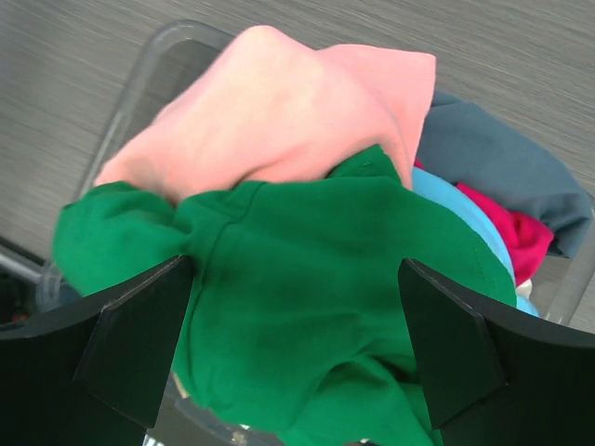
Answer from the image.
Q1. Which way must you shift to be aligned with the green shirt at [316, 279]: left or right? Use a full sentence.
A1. Aligning the TCP with the green shirt at [316, 279] requires a shift to the right.

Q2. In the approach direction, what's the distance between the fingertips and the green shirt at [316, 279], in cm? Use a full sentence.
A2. Moving straight along its axis, the tool tip reaches the level of the green shirt at [316, 279] after 0.6 centimeters.

